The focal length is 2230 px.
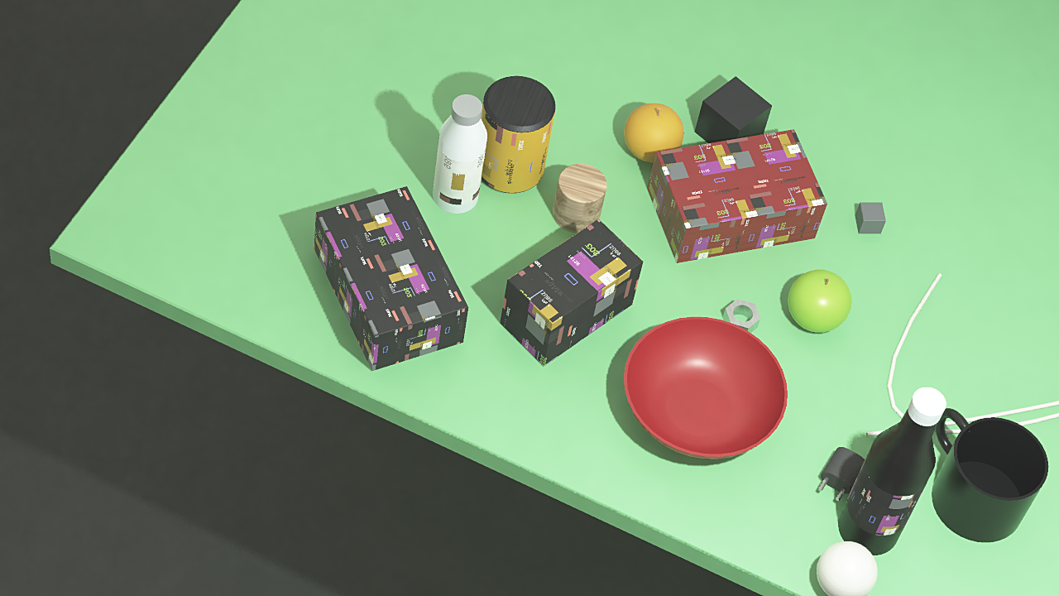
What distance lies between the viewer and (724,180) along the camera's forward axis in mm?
2300

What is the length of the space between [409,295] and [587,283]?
0.17m

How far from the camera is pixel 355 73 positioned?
7.906ft

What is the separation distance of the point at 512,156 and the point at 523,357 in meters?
0.21

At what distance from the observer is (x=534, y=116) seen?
2260 millimetres

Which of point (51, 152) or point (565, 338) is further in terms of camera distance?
point (51, 152)

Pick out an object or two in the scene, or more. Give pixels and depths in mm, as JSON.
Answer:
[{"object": "bottle", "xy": [893, 476], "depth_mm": 2024}]

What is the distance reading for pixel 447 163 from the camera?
88.80 inches

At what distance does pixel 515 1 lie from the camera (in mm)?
2494

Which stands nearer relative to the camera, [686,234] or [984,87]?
[686,234]

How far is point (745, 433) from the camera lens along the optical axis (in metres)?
2.19

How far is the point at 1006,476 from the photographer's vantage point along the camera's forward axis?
2201mm

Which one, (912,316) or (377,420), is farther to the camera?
(377,420)

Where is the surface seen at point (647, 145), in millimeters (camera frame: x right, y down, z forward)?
(124, -160, 2343)

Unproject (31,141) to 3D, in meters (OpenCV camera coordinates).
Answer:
(-0.695, -0.218, 3.113)

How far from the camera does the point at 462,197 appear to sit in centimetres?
229.5

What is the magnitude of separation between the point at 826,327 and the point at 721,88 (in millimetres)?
301

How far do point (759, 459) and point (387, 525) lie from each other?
77.2 centimetres
